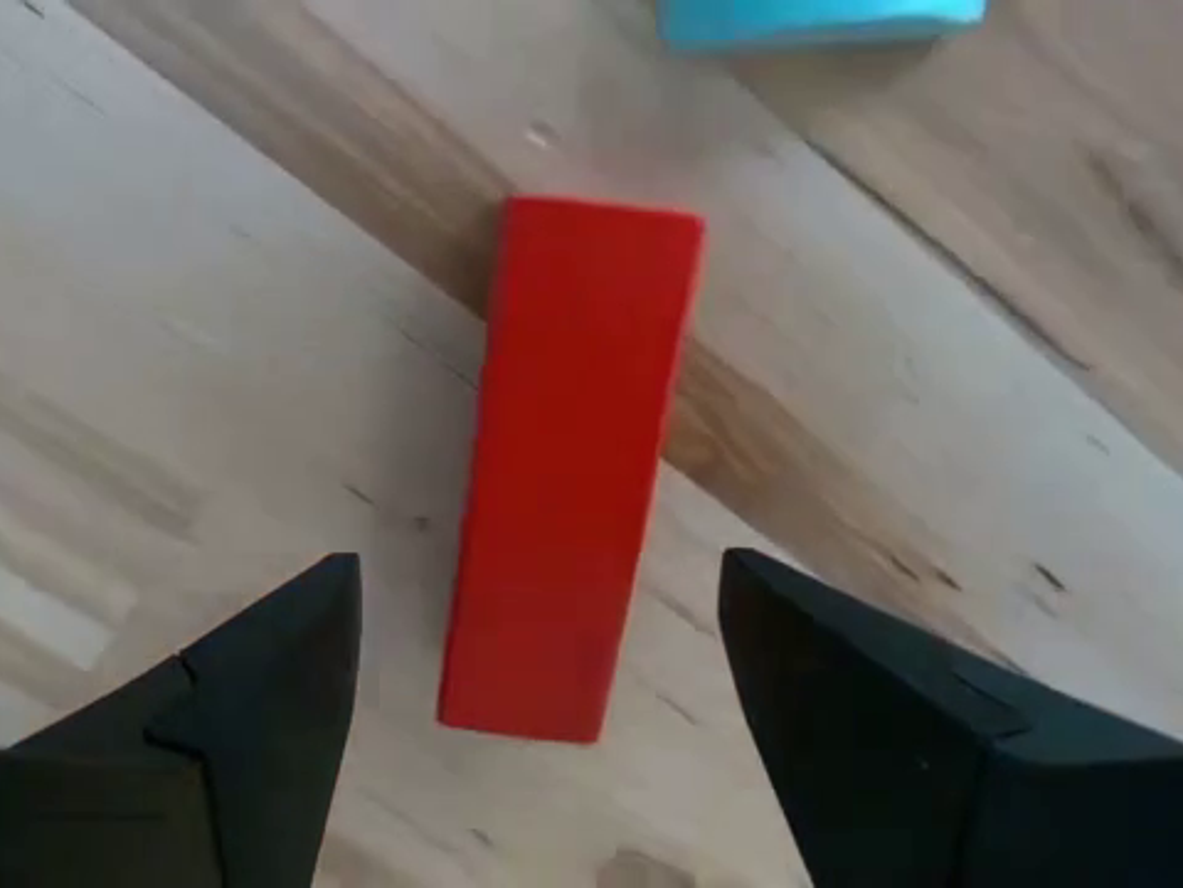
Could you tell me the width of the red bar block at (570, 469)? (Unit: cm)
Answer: 2.4
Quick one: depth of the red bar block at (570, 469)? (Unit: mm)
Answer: 105
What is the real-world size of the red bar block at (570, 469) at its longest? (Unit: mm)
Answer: 76
